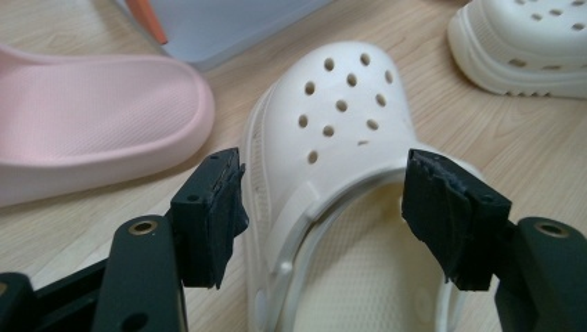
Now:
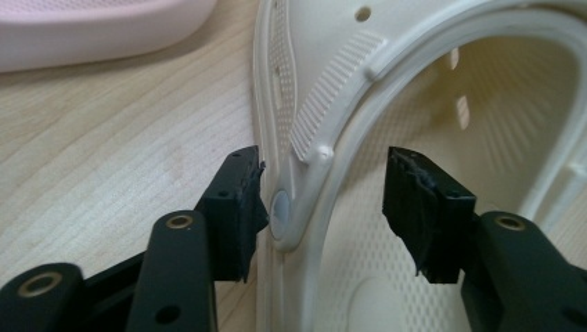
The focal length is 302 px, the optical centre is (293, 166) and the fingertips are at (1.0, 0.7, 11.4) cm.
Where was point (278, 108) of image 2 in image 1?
[258, 220]
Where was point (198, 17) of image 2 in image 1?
[200, 141]
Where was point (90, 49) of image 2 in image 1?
[114, 175]
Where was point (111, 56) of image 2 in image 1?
[129, 178]
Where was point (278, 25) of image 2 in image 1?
[257, 155]
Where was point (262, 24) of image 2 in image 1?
[245, 147]
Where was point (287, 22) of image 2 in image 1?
[262, 156]
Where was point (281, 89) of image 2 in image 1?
[260, 205]
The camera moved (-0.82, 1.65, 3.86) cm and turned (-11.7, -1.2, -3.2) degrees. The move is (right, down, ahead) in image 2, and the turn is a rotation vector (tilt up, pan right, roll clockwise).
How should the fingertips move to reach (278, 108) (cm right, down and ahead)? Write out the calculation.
In image 1: (258, 220)
Lens distortion: small
Without the rotation = (258, 220) rotated by (11.7, 1.2, 3.2) degrees = (264, 156)
Parallax in y = 156 − 108 = 48 px
Pixels from centre = 156 − 166 = -10 px
Depth = (focal length × move down − pixels from centre × move ahead) / parallax = (302 × 1.65 − (-10) × 3.86) / 48 = (498.3 − (-38.6)) / 48 = 536.9 / 48 = 11.2 cm
Right of the camera = (x − centre x) × depth / focal length = (278 − 293) × 11.2 / 302 = -0.6 cm
Down from the camera = (y − centre y) × depth / focal length = (108 − 166) × 11.2 / 302 = -2.2 cm
From the fingertips = (right, down, depth) − fingertips = (-0.6, -2.2, 11.2) − (1.0, 0.7, 11.4) = (-1.6, -2.9, -0.2) cm
Between the fingers? no
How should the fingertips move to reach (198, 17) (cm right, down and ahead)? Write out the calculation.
In image 1: (200, 141)
Lens distortion: small
Without the rotation = (200, 141) rotated by (11.7, 1.2, 3.2) degrees = (207, 72)
Parallax in y = 72 − 17 = 55 px
Pixels from centre = 72 − 166 = -94 px
Depth = (focal length × move down − pixels from centre × move ahead) / parallax = (302 × 1.65 − (-94) × 3.86) / 55 = (498.3 − (-362.84)) / 55 = 861.14 / 55 = 15.7 cm
Right of the camera = (x − centre x) × depth / focal length = (198 − 293) × 15.7 / 302 = -4.9 cm
Down from the camera = (y − centre y) × depth / focal length = (17 − 166) × 15.7 / 302 = -7.7 cm
From the fingertips = (right, down, depth) − fingertips = (-4.9, -7.7, 15.7) − (1.0, 0.7, 11.4) = (-5.9, -8.4, 4.3) cm
Between the fingers? no
